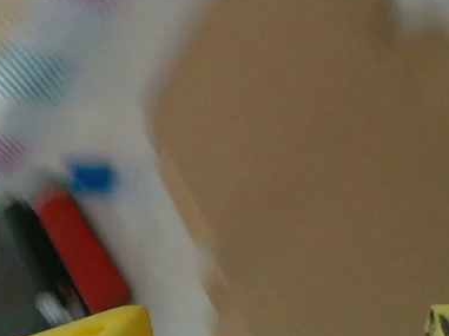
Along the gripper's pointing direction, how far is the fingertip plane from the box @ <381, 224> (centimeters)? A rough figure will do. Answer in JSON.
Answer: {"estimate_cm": 17}
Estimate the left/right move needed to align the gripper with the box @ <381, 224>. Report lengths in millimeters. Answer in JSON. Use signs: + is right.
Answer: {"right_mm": 61}
